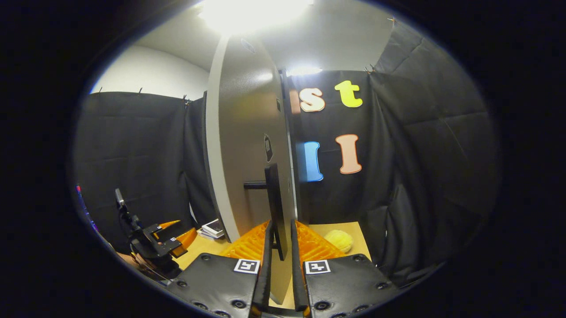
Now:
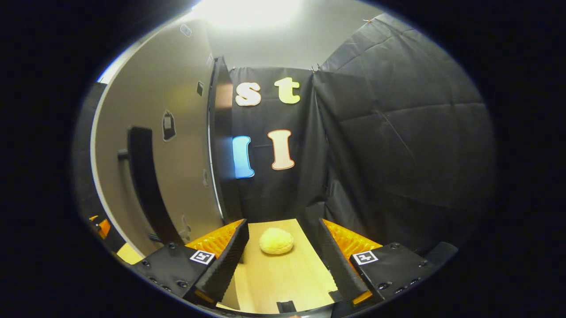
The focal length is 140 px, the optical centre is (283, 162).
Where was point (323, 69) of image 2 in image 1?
[378, 70]
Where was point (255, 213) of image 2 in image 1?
[322, 215]
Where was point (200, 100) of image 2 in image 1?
[281, 115]
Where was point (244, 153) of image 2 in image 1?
[314, 158]
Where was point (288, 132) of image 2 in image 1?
[355, 137]
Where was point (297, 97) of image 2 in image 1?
[359, 100]
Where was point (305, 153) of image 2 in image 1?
[372, 157]
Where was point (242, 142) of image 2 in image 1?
[311, 148]
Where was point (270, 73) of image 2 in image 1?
[328, 76]
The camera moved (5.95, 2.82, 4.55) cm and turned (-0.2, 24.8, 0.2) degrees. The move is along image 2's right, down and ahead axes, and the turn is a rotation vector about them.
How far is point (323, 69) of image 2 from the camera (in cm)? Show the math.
In image 1: (378, 70)
Lens distortion: too large to triangulate
Estimated depth ≈ 78.3 cm
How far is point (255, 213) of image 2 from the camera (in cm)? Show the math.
In image 1: (322, 215)
Lens distortion: too large to triangulate
Estimated depth ≈ 93.3 cm
